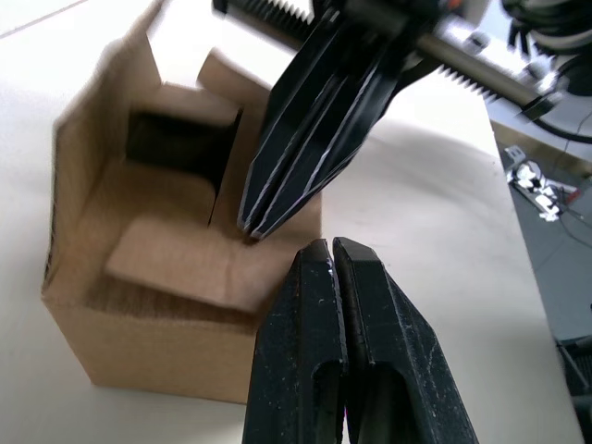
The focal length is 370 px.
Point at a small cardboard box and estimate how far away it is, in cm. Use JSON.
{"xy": [157, 291], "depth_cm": 8.9}
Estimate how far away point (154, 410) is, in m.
0.12
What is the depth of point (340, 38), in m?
0.11
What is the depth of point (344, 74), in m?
0.11
